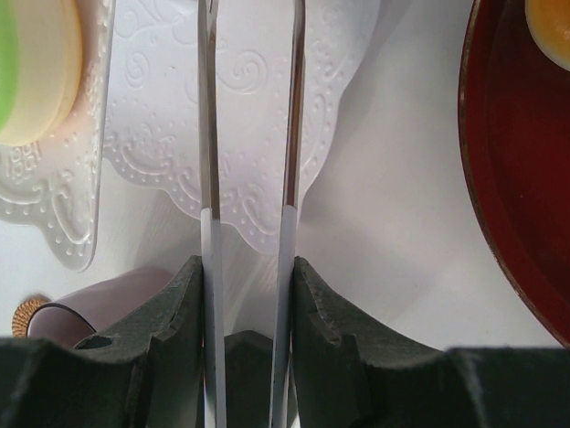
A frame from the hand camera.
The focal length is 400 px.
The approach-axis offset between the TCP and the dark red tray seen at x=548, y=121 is 2.4in.
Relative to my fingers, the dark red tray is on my right.
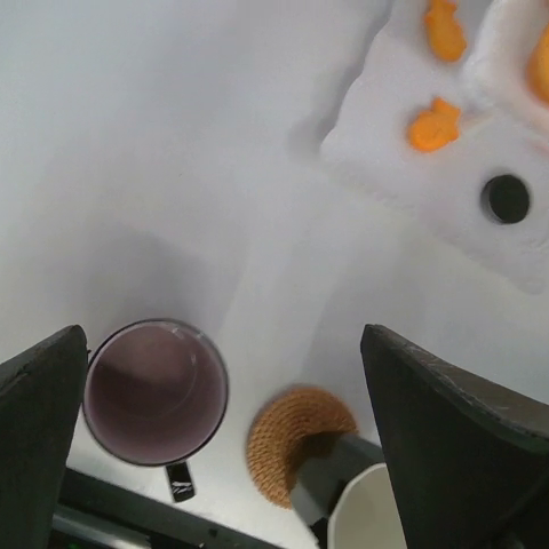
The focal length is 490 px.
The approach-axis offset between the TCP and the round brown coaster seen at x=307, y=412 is 3.6in.
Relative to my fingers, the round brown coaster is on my right.
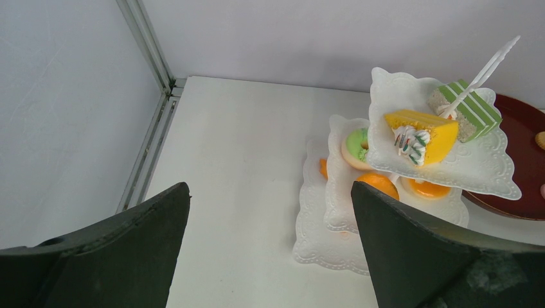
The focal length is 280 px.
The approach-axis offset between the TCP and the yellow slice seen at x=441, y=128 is 3.8in.
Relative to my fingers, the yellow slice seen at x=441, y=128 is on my right.
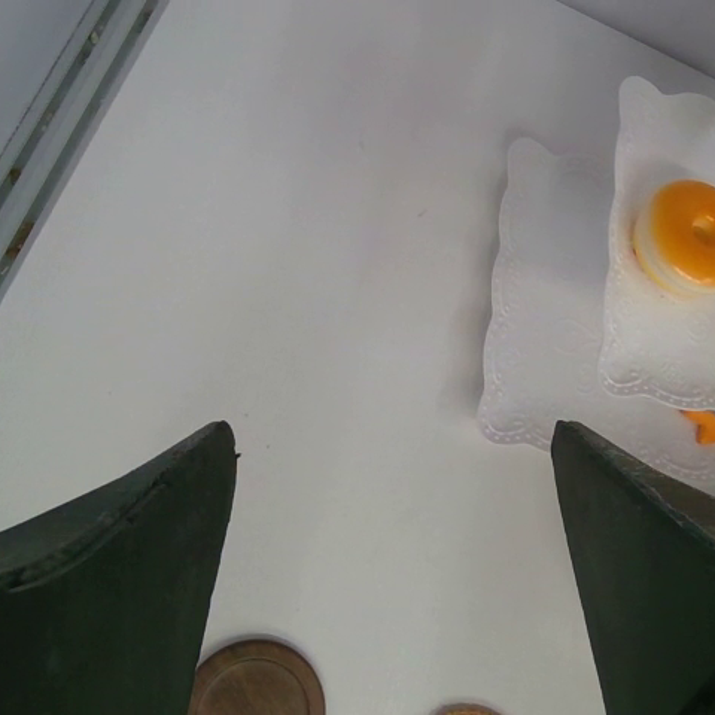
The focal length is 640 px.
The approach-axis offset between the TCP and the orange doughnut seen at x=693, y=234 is 7.7in.
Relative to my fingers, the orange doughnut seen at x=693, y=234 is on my right.
